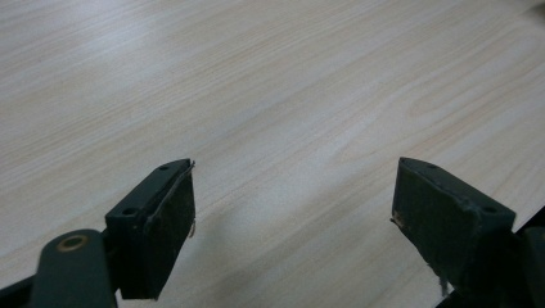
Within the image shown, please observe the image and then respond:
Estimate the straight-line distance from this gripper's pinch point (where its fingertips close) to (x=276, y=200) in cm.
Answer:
1.8

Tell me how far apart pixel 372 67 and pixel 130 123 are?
133mm

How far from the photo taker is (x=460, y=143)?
0.447 feet

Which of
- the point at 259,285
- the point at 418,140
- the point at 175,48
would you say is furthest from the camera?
the point at 175,48

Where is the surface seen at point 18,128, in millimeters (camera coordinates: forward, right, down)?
(138, -127, -13)

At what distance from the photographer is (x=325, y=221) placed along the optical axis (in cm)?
11.9

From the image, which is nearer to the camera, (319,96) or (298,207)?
(298,207)

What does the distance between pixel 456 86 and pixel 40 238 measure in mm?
213

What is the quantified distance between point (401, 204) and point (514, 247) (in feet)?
0.109

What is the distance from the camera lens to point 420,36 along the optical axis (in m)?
0.168

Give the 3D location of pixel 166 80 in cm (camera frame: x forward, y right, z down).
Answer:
(15.3, -5.8, -4.1)

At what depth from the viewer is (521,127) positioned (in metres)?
0.140

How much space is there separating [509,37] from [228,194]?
19.2cm

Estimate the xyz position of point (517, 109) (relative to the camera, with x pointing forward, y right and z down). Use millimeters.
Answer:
(145, 128, -23)

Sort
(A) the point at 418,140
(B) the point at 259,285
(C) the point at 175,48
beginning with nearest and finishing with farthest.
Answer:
(B) the point at 259,285 → (A) the point at 418,140 → (C) the point at 175,48

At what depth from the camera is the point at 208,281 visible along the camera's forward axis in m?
0.108

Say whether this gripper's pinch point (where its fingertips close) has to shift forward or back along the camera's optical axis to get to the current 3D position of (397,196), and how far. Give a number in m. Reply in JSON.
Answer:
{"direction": "back", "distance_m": 0.018}

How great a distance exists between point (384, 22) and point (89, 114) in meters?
0.179

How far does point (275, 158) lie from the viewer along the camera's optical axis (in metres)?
0.132

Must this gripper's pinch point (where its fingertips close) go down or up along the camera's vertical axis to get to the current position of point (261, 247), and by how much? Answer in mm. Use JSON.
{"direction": "down", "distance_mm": 31}

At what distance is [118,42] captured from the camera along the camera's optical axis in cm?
16.5

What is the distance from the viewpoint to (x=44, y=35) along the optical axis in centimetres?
16.7

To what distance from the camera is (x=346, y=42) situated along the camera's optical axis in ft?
0.544

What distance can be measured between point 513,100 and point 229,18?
16.8 centimetres

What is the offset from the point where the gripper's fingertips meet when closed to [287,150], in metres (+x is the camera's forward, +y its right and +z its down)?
(0.020, -0.003, -0.009)

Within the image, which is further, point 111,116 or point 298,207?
point 111,116
